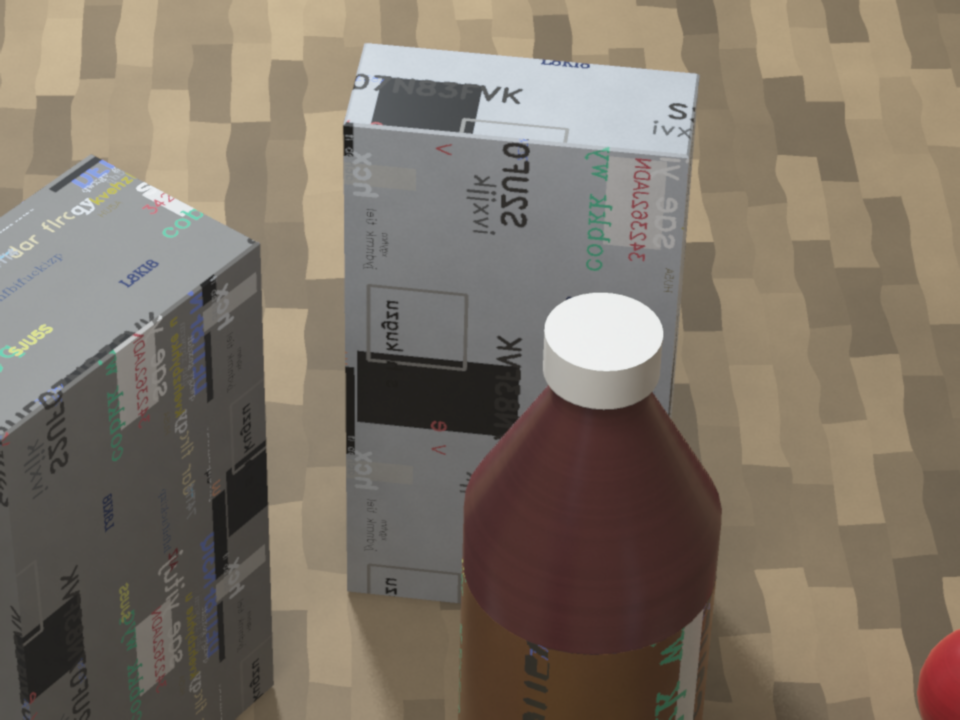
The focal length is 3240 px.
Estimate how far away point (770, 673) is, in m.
1.012
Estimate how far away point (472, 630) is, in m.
0.872
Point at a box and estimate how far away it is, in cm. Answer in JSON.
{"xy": [483, 268], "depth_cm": 93.7}
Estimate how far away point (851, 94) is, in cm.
123.7
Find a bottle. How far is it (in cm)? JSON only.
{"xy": [590, 539], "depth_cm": 83.2}
